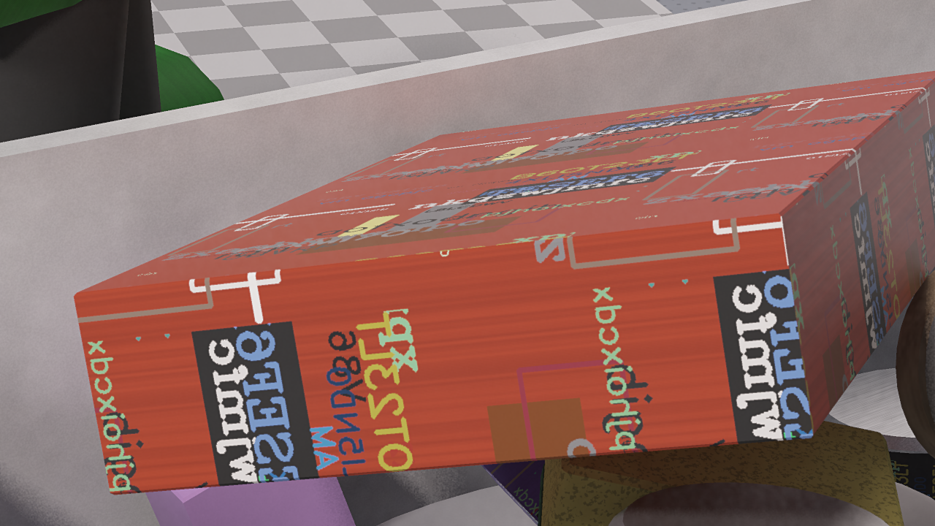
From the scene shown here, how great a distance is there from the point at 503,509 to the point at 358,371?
307mm

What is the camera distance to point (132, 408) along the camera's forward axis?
2.211ft

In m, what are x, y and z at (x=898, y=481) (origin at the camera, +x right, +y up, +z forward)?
(0.170, -0.086, 0.979)

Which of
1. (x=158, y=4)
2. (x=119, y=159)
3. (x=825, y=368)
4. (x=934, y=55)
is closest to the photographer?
(x=825, y=368)

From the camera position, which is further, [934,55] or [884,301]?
[934,55]

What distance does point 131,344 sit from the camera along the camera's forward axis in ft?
2.20

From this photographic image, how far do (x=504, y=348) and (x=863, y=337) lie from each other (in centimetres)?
11.4

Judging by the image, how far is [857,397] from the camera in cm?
101.8

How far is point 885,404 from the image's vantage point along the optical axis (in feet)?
3.31

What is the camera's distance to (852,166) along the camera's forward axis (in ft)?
2.30

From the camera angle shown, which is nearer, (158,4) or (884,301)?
(884,301)

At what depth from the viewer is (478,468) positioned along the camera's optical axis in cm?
103.9

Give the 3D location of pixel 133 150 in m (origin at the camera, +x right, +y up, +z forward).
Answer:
(-0.120, 0.040, 0.892)

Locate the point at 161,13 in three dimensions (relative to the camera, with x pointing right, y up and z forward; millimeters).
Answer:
(-208, 170, 1691)

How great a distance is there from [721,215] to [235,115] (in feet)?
1.07

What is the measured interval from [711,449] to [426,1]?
100.0 cm

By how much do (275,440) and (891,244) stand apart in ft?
0.68

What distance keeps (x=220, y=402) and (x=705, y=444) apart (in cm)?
13.2

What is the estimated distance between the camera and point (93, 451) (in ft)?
3.05

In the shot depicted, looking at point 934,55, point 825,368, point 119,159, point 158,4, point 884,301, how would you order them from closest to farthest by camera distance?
point 825,368 < point 884,301 < point 119,159 < point 934,55 < point 158,4

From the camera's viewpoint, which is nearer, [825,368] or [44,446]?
[825,368]

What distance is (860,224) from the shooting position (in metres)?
0.71

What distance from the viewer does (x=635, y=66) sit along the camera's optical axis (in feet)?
3.30
